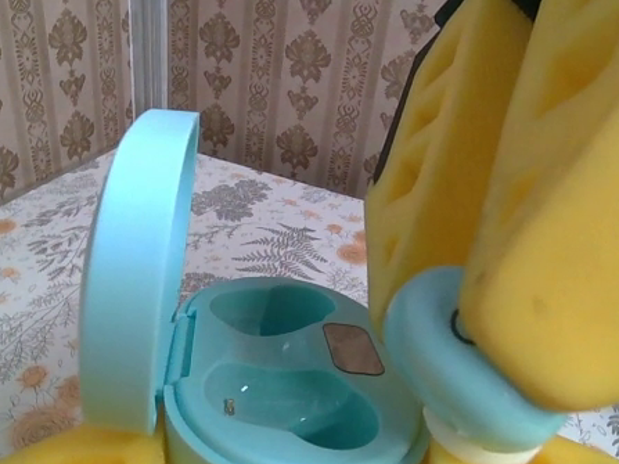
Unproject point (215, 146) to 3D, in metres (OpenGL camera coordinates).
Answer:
(-0.154, 0.140, -0.875)

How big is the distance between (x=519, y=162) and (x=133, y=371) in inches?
1.91

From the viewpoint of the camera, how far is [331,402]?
0.08 meters

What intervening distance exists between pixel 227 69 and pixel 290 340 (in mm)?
769

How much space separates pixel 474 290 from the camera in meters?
0.05

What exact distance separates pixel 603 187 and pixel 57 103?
0.77m

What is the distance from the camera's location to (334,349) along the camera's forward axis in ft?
0.29

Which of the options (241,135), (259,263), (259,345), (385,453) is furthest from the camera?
(241,135)

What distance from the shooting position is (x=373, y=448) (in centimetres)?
6.9

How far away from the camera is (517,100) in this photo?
6.2 cm

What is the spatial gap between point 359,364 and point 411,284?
0.101ft

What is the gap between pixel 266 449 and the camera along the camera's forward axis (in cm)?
6.5

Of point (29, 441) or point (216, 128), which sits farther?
point (216, 128)

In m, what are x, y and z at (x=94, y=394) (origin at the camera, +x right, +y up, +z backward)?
(-0.026, -0.020, -0.064)

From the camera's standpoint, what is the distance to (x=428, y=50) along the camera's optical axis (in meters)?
0.10

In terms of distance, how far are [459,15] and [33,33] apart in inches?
26.86

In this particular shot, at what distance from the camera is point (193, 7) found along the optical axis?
779mm

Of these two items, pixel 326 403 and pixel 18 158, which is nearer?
pixel 326 403

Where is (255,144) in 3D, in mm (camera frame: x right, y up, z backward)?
(-85, 137, -843)

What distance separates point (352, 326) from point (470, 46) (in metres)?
0.05

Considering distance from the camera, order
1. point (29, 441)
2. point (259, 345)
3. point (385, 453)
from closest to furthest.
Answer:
point (385, 453) → point (259, 345) → point (29, 441)

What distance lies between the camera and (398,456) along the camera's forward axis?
0.07m

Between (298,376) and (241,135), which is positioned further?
(241,135)
